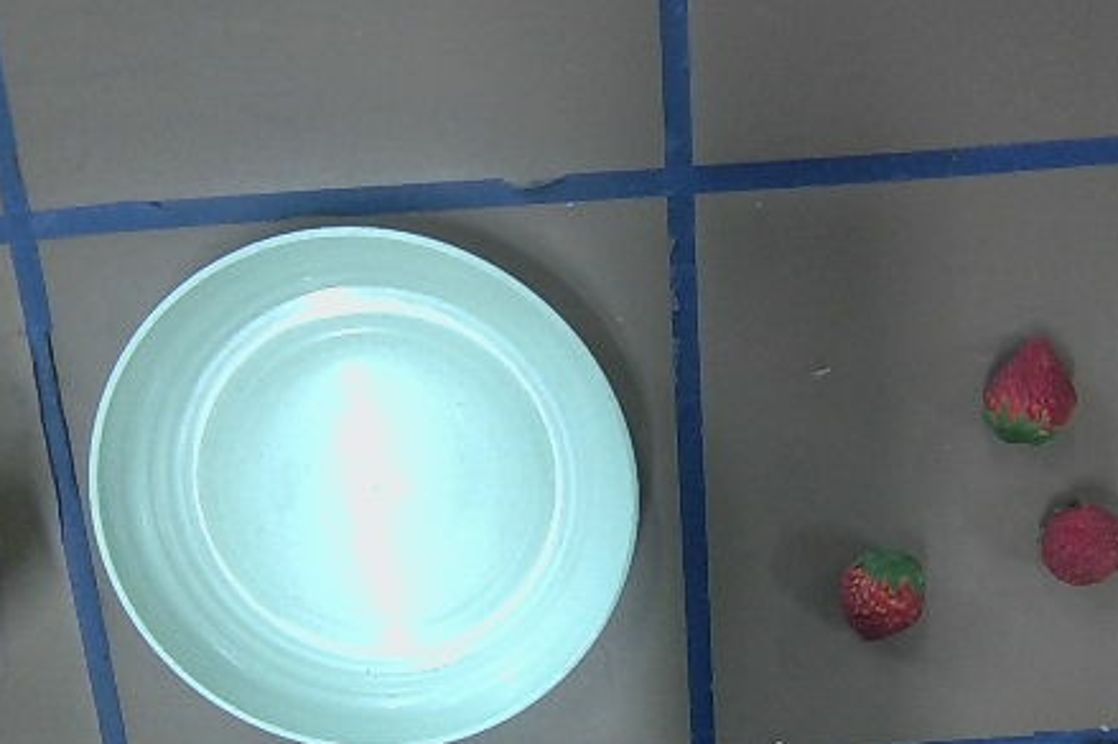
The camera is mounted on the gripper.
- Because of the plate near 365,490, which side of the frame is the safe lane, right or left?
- right
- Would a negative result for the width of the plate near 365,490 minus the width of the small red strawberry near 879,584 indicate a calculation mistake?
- yes
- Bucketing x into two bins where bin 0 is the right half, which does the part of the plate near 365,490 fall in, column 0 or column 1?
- column 1
